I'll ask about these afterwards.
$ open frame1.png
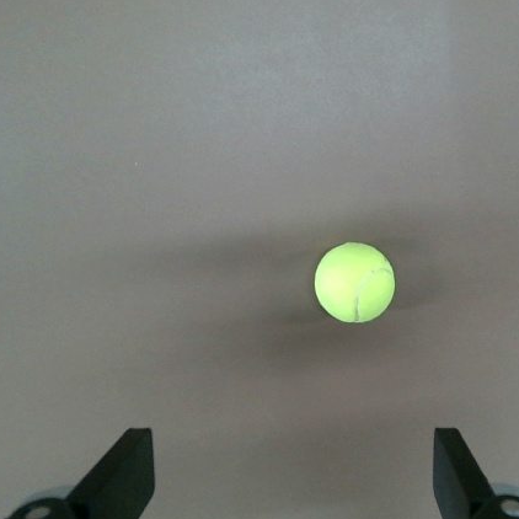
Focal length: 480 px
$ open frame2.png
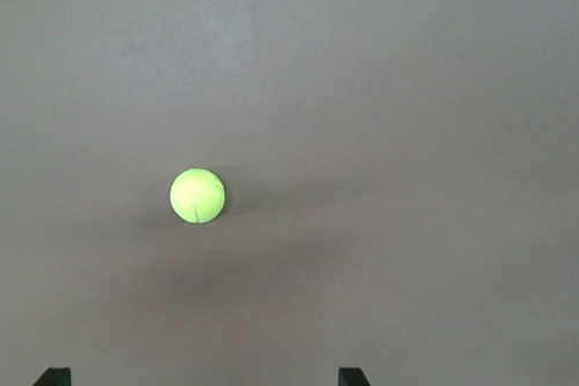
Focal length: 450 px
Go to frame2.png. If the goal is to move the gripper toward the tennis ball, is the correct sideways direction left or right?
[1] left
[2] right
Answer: [1]
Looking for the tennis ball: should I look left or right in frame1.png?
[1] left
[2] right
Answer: [2]
